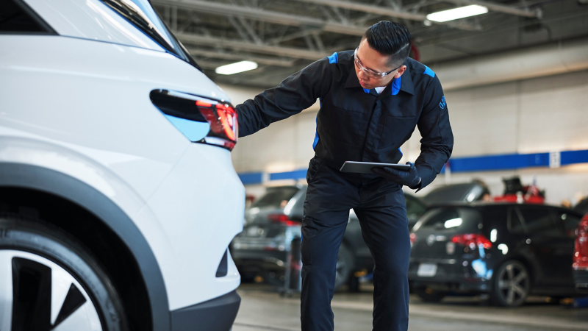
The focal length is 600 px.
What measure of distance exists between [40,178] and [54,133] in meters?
0.13

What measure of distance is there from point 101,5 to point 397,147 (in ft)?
4.72

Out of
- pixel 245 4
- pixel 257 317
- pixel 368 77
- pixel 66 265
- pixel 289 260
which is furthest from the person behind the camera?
pixel 245 4

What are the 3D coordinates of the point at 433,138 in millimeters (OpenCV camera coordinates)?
(640, -123, 2748)

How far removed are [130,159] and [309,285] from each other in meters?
1.15

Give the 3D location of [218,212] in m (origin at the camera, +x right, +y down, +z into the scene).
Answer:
(-0.24, 0.15, 1.90)

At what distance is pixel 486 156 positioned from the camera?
15.7 meters

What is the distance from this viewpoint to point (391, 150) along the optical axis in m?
2.71

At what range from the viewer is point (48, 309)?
1.75 meters

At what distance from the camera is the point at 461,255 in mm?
7277

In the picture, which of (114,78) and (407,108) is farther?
(407,108)

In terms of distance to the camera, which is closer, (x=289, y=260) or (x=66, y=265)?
(x=66, y=265)

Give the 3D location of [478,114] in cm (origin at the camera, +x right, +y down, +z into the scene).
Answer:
(505, -140, 1633)

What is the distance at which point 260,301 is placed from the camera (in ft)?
23.4

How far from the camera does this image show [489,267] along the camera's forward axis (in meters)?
7.19

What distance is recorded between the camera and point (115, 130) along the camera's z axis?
1757 mm

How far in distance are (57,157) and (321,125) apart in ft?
4.37

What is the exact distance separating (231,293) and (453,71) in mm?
14553

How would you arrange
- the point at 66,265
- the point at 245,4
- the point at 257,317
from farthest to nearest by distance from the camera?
the point at 245,4 > the point at 257,317 > the point at 66,265

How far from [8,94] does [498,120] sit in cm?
1555

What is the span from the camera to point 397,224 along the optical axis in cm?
271

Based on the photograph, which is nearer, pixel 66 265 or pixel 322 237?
pixel 66 265

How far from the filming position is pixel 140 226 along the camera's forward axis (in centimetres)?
179
